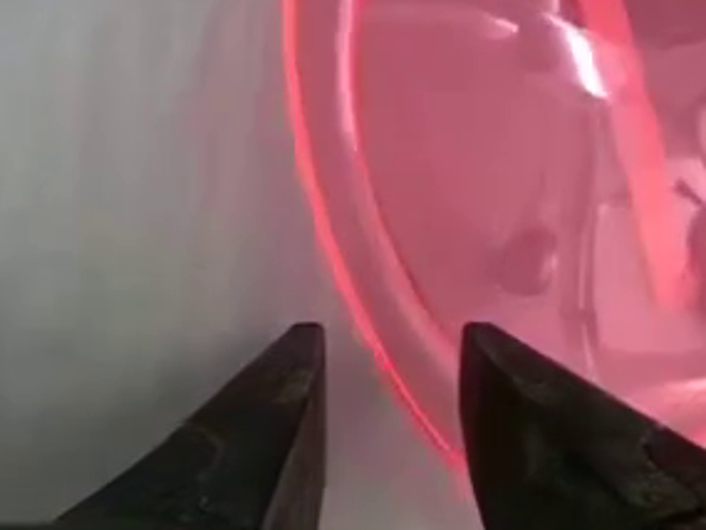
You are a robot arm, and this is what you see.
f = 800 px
Query: how far is the spot at column 357, row 33 from the spot at column 578, row 28 in real life
[A] 102 mm [B] 27 mm [C] 52 mm [D] 14 mm
Result: C
Query: Calculate the distance from the spot at column 362, row 451 to the spot at column 434, row 263.
[A] 32 mm [B] 20 mm [C] 49 mm
Result: A
Query: Depth to the spot at column 578, row 28, please.
[A] 98 mm [B] 153 mm [C] 63 mm
Result: B
Query: Using depth, how far is the spot at column 152, row 65 from the spot at column 409, row 159?
[A] 64 mm [B] 43 mm [C] 20 mm [D] 29 mm
Result: B
Query: What's the distance from my viewpoint to the spot at column 152, row 65?
[A] 104 mm [B] 446 mm [C] 215 mm
Result: A
Query: i need the depth for the spot at column 362, row 451
[A] 73 mm [B] 117 mm
Result: B
Query: Which one is closer up, the spot at column 357, row 33 or the spot at column 588, row 95?
[A] the spot at column 588, row 95 [B] the spot at column 357, row 33
Result: B
Query: what is distance of the spot at column 409, row 159 to the camera
[A] 252 mm [B] 502 mm [C] 127 mm [D] 64 mm
Result: C
